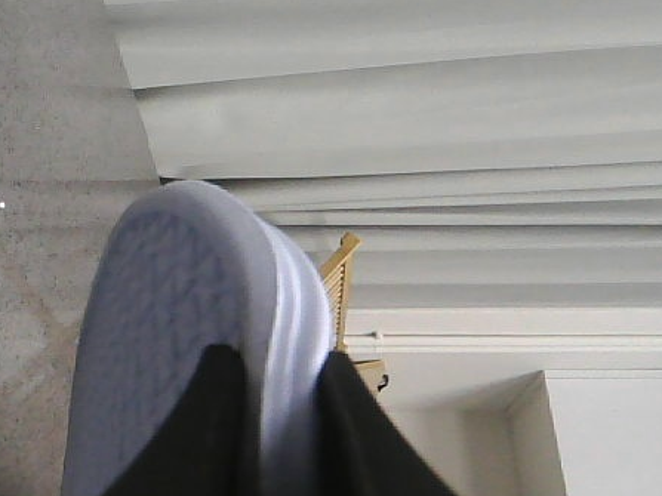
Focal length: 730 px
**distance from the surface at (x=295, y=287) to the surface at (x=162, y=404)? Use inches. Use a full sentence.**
In the real scene, the surface at (x=295, y=287) and the surface at (x=162, y=404) are separated by 2.8 in, point to point.

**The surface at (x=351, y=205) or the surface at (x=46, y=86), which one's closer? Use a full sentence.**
Between the surface at (x=46, y=86) and the surface at (x=351, y=205), the one more in the foreground is the surface at (x=46, y=86).

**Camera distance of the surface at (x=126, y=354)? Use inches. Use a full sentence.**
The photo places the surface at (x=126, y=354) at a depth of 7.0 in.

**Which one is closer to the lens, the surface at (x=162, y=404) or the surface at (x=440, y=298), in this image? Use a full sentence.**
Checking the surface at (x=162, y=404) against the surface at (x=440, y=298), the one with less depth is the surface at (x=162, y=404).

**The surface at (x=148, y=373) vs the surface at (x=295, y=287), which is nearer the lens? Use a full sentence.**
In the comparison between the surface at (x=148, y=373) and the surface at (x=295, y=287), the closer to the camera is the surface at (x=295, y=287).

